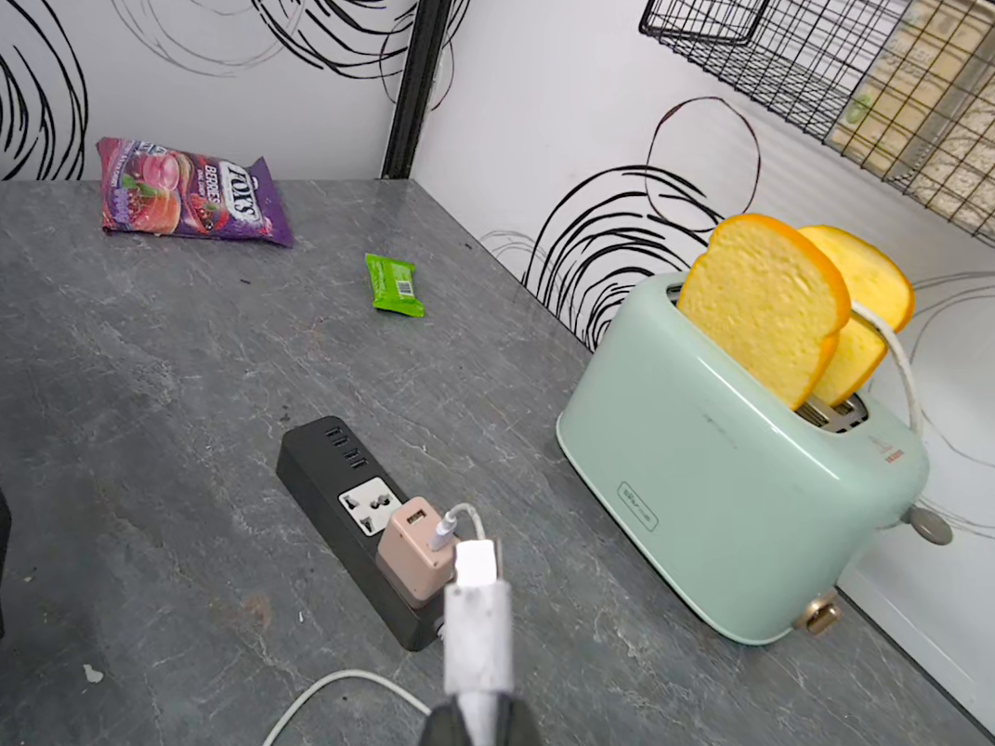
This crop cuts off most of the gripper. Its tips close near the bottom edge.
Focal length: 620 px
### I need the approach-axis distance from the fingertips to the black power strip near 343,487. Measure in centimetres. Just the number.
27

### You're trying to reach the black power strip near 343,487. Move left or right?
left

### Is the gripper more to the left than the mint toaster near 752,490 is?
yep

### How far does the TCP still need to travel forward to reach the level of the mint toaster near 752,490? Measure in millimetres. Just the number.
265

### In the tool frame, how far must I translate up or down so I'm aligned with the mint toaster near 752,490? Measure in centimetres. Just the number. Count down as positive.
15

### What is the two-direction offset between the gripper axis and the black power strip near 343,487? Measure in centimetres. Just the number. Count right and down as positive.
(-9, 15)

